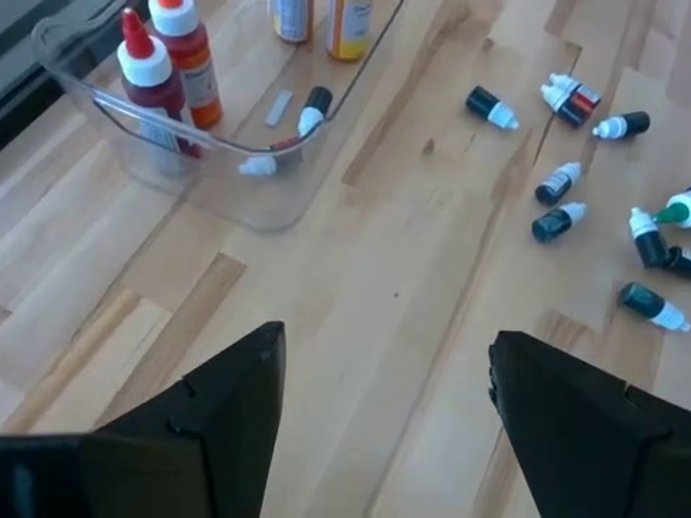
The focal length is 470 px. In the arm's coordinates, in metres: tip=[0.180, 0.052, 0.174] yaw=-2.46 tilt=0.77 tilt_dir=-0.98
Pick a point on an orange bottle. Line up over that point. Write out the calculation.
Orange bottle: pixel (179, 26)
Spot straight below the gripper: (342, 423)
Offset right in the image ≈ -0.107 m
Offset up in the image ≈ 0.221 m
Image right, in the arm's axes = (cos(yaw), sin(yaw)) = (cos(-2.46), sin(-2.46)) = (-0.777, -0.630)
Image up, in the arm's axes = (-sin(yaw), cos(yaw)) = (0.630, -0.777)
Move = offset right × image right + offset up × image up = -0.107 × (-0.777, -0.630) + 0.221 × (0.630, -0.777) = (0.222, -0.104) m
Target = tip + move = (0.180, 0.052) + (0.222, -0.104) = (0.402, -0.052) m
Length of the move = √(0.222² + (-0.104)²) = 0.245 m
Lined up already (within 0.02 m)? 0.245 ≥ 0.02, so no
